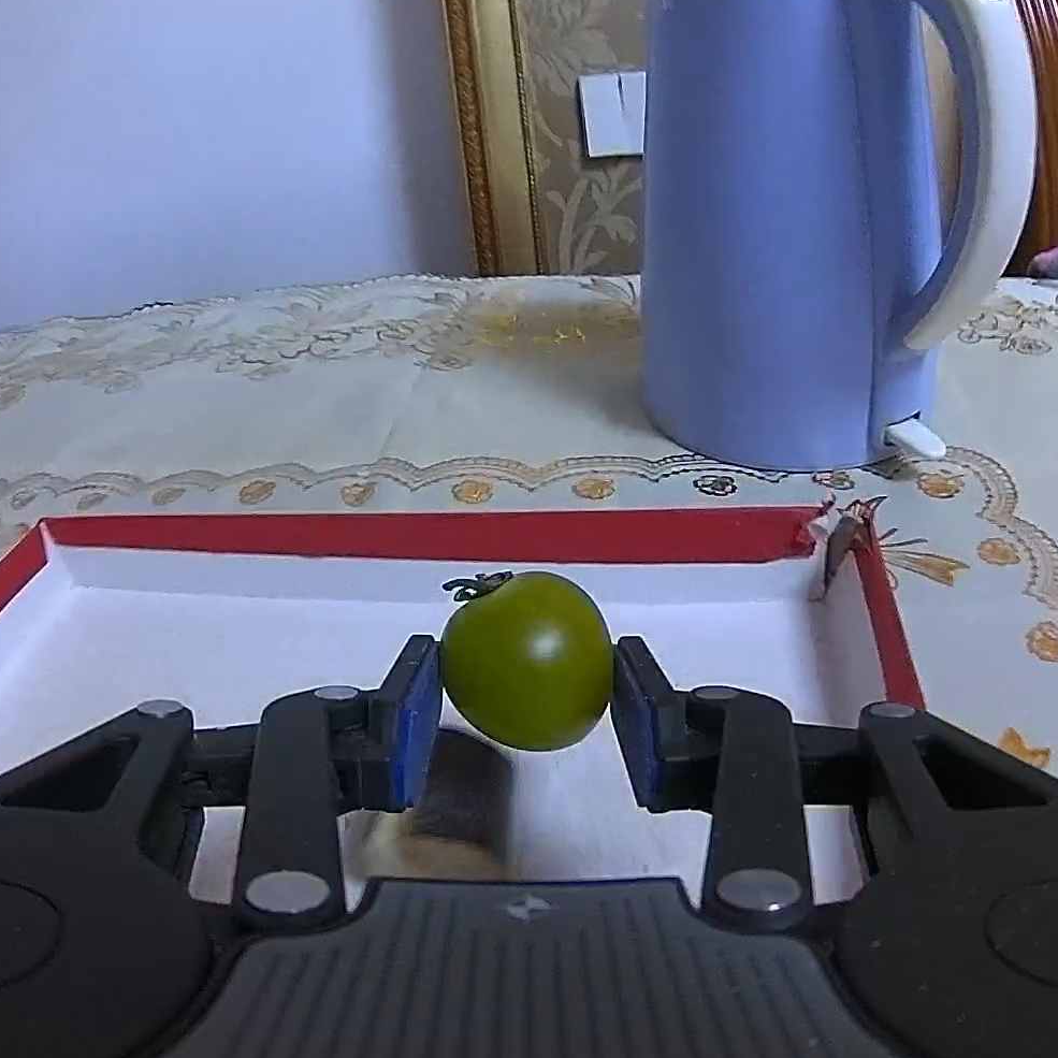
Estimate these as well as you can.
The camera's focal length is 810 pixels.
Q1. To pick up the round green tomato, how wide is it across? No need to be exact.
A1. 0.03 m

